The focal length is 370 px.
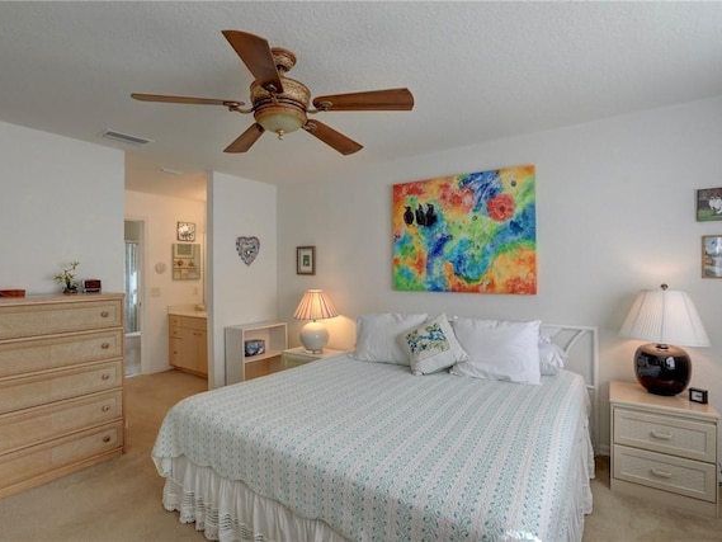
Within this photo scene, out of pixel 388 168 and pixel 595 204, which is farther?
pixel 388 168

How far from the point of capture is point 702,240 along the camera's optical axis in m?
2.39

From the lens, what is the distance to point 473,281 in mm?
3147

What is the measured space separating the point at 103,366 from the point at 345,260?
2.29 m

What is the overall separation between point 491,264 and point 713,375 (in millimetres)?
1534

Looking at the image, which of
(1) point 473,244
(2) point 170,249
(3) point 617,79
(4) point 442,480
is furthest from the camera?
(2) point 170,249

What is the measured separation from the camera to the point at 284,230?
447cm

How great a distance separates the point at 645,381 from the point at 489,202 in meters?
1.63

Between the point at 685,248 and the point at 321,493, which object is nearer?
the point at 321,493

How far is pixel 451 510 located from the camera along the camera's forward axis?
3.82 ft

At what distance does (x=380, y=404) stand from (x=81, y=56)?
2.35 meters

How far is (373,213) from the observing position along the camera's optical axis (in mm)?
3738

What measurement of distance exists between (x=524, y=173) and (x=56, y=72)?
3102 millimetres

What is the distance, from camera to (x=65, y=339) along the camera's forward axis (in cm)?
252

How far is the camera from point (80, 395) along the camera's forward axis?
2599 mm

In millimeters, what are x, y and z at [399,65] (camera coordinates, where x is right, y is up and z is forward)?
(198, 1072, 1927)

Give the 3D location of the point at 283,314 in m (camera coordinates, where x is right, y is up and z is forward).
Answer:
(-0.95, -0.53, 4.50)

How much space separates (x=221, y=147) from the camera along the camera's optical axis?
10.3 ft

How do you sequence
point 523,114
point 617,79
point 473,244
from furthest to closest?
point 473,244
point 523,114
point 617,79

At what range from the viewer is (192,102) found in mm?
1588

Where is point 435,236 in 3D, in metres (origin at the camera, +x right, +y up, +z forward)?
(0.67, 0.31, 3.32)

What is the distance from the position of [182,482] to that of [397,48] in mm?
2526

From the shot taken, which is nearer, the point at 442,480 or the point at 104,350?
the point at 442,480
